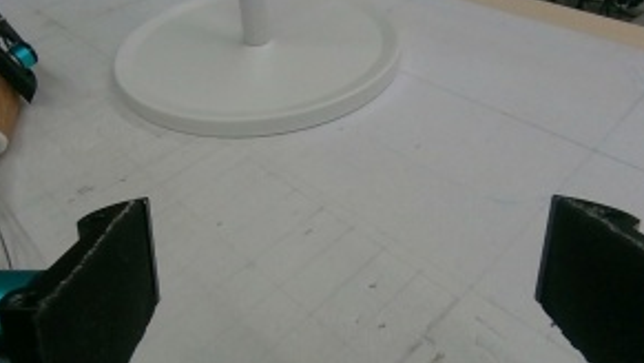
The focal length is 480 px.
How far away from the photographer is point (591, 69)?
330 millimetres

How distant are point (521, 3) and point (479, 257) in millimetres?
289

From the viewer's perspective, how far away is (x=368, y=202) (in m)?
0.243

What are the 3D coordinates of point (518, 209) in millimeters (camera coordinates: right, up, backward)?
(95, -14, -237)

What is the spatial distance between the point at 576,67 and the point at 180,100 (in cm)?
26.2

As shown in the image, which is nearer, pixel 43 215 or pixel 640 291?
pixel 640 291

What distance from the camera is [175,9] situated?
1.329 feet

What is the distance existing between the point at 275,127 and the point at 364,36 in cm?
11.6

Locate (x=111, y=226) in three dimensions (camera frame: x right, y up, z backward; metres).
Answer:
(-0.036, -0.008, -0.079)

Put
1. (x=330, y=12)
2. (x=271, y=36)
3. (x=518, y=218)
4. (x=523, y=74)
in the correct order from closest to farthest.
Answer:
(x=518, y=218) → (x=523, y=74) → (x=271, y=36) → (x=330, y=12)

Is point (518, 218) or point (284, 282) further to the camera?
point (518, 218)

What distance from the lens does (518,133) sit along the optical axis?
0.923 feet

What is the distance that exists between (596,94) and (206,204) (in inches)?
9.73

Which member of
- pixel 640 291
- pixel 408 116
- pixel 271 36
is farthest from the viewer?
pixel 271 36

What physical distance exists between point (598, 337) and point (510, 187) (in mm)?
173

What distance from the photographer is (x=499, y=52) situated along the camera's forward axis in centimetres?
35.2

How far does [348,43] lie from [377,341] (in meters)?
0.228

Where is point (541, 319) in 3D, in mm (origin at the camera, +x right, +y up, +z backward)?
(86, -55, -191)

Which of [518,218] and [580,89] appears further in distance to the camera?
[580,89]

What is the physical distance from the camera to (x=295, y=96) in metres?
0.298

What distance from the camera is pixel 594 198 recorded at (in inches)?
9.46

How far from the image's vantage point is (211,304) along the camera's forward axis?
0.199 metres

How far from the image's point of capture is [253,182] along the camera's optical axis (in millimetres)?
256
